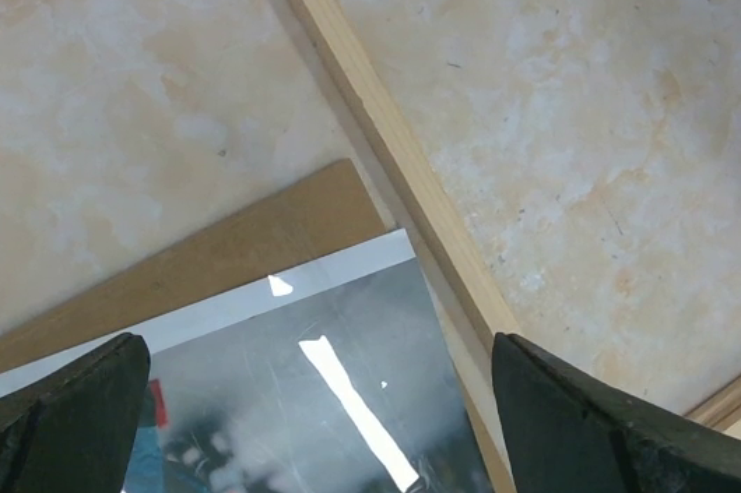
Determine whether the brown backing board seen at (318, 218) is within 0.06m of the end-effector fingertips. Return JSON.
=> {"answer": false}
